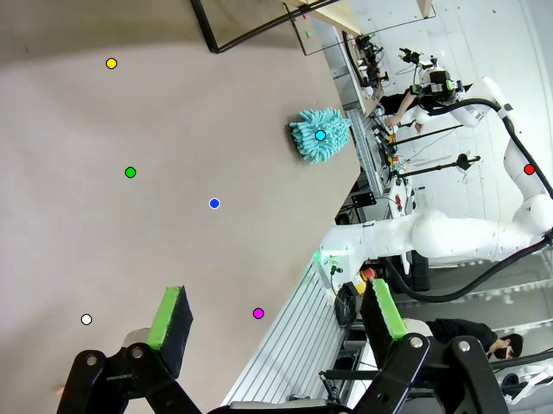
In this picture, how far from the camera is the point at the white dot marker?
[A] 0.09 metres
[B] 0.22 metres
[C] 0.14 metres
[B]
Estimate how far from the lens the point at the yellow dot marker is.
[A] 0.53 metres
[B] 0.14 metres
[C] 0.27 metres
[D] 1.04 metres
[C]
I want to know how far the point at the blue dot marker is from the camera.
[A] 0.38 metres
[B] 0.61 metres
[A]
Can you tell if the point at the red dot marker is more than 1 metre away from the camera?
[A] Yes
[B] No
[B]
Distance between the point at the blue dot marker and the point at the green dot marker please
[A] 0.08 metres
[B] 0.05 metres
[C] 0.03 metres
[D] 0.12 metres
[D]
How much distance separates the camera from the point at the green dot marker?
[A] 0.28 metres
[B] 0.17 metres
[A]
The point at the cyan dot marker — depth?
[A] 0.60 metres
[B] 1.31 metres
[A]
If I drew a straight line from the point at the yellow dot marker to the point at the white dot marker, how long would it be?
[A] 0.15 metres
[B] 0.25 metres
[B]
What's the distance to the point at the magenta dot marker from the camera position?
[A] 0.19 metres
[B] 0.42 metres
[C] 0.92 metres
[B]
